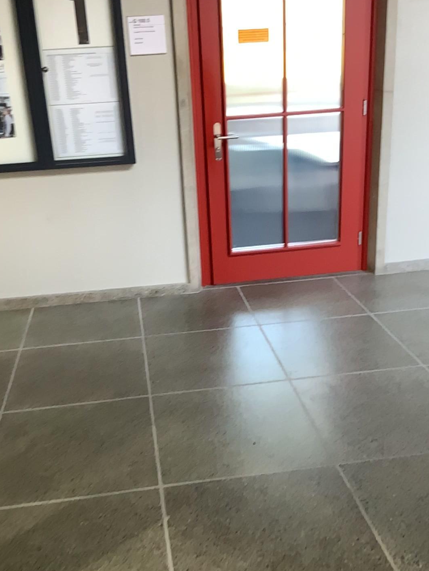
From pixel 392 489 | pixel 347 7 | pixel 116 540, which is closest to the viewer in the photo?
pixel 116 540

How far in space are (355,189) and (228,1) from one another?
1.45 metres

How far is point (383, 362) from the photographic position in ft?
10.7

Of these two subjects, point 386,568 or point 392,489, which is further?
point 392,489

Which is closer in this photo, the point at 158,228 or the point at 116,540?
the point at 116,540

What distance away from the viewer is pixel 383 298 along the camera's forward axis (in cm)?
409

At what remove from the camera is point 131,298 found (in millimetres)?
4231

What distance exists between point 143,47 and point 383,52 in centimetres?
149

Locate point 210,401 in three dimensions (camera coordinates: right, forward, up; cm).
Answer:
(-2, 298, -53)

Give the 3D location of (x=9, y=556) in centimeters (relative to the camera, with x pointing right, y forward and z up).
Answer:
(-66, 209, -88)

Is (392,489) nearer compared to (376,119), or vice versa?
(392,489)

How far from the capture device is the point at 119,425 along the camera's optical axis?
9.23ft

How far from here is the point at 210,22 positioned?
12.7 ft

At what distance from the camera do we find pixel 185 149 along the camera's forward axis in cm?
407

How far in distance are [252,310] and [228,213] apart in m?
0.72

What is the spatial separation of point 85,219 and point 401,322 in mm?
2024

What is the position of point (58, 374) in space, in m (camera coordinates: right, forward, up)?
(-0.79, 3.30, -0.45)

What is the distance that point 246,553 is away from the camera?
207 cm

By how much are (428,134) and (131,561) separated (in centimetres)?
334

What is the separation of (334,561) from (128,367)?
5.30ft

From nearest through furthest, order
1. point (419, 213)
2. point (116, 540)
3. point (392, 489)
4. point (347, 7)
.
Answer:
point (116, 540), point (392, 489), point (347, 7), point (419, 213)

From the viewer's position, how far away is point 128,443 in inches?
105

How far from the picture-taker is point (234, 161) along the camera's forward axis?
4194 mm
